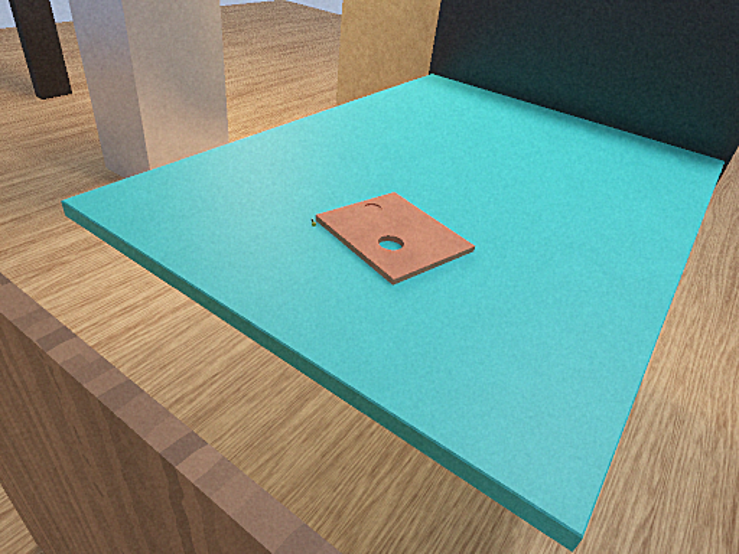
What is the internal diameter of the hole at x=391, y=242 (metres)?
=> 0.040 metres.
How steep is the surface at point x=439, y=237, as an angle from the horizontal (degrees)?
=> 0°.
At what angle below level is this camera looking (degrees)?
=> 37°.
